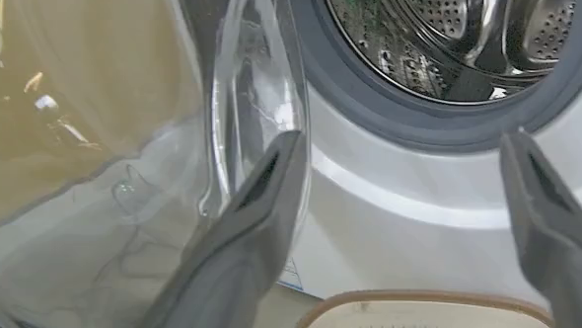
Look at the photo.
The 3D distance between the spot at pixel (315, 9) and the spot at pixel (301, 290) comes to 42 cm.
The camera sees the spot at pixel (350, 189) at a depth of 56 cm.
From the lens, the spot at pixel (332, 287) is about 69 cm away.
